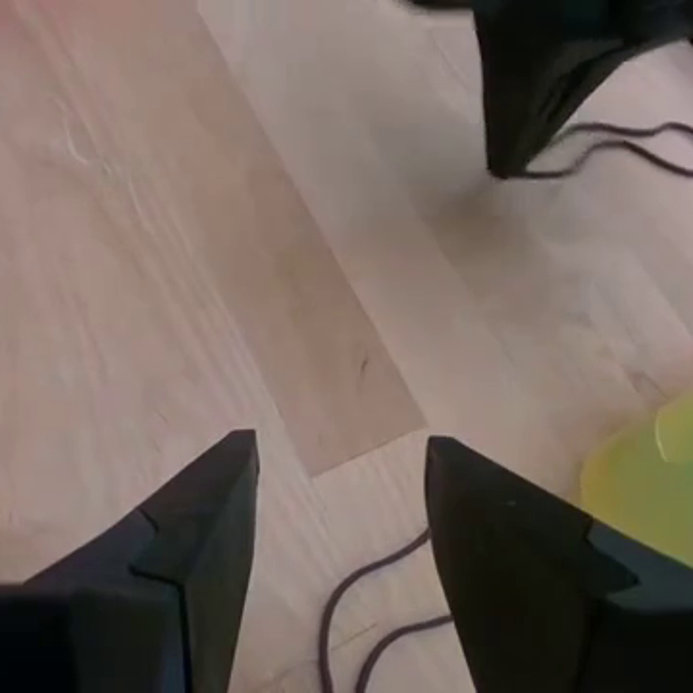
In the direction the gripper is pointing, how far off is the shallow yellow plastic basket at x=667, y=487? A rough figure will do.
About 0.06m.
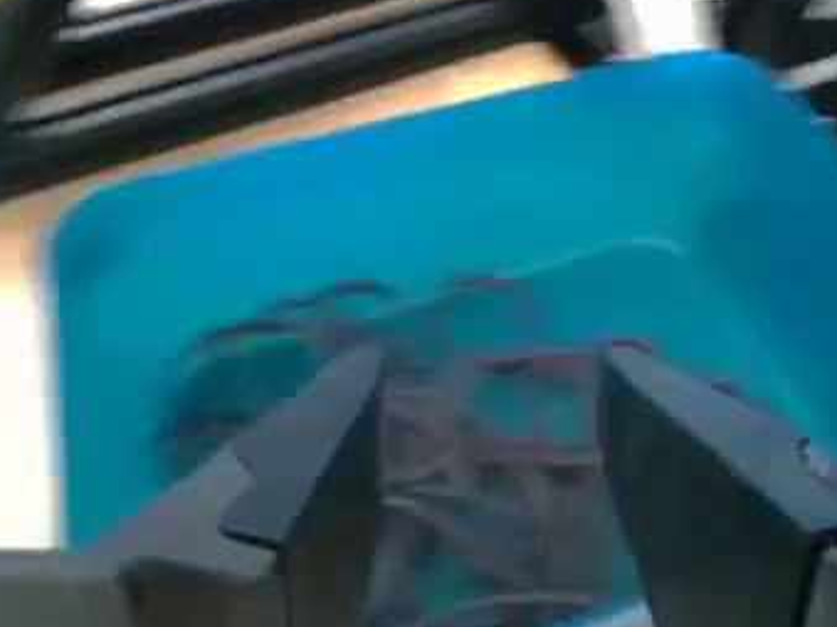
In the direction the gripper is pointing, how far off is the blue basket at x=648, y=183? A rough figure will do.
About 0.14m.
